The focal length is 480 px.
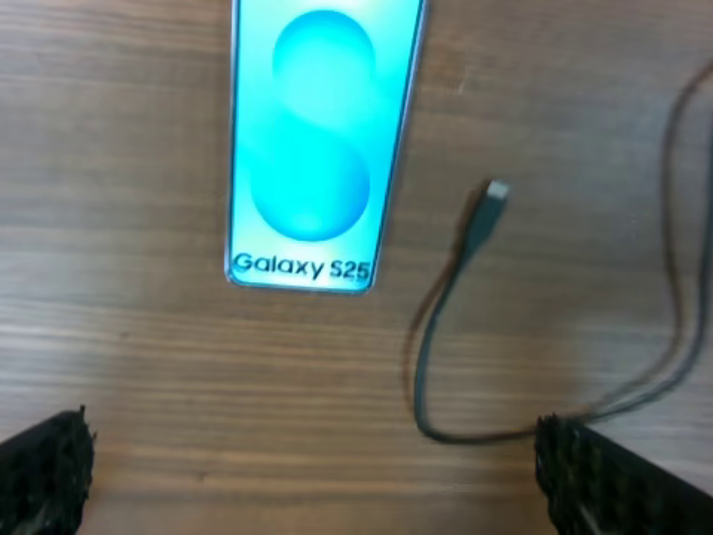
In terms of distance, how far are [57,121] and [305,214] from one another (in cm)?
10.9

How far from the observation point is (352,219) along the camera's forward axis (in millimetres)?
216

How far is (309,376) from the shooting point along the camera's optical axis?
0.265 metres

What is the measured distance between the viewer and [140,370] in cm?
24.8

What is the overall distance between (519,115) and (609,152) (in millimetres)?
50

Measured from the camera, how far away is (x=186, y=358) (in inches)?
9.78

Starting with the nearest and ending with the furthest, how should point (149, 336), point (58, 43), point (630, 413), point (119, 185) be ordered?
point (58, 43) < point (119, 185) < point (149, 336) < point (630, 413)

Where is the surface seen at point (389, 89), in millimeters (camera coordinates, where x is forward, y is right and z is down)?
(193, 13, -71)

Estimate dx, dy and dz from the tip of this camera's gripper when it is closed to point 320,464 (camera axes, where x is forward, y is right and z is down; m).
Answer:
(0.203, -0.015, 0.088)

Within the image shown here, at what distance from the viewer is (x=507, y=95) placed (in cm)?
21.0

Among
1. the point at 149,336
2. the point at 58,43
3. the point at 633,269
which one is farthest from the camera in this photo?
the point at 633,269

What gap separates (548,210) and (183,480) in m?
0.260

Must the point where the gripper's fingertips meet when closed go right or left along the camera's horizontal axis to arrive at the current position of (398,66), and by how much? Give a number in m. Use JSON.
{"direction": "right", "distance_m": 0.024}

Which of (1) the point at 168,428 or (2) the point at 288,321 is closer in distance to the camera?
(2) the point at 288,321

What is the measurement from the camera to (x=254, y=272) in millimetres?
223

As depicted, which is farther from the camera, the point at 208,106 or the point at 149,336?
the point at 149,336

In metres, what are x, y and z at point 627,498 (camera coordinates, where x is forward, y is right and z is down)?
(0.075, 0.041, 0.035)

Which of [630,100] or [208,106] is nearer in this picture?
[208,106]

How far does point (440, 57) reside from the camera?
0.653ft

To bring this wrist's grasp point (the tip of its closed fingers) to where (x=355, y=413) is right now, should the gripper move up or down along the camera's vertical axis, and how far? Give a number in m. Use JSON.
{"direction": "down", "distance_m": 0.052}

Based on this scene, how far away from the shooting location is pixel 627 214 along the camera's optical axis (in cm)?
24.6

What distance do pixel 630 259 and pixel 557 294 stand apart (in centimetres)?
4.0

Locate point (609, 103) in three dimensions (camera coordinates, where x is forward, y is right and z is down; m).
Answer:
(0.219, 0.111, -0.072)

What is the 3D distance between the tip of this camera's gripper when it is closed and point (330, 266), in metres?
0.135

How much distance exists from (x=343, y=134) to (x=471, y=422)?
19.5 cm

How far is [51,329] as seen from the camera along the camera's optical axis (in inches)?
9.03

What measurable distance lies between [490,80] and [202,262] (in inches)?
5.96
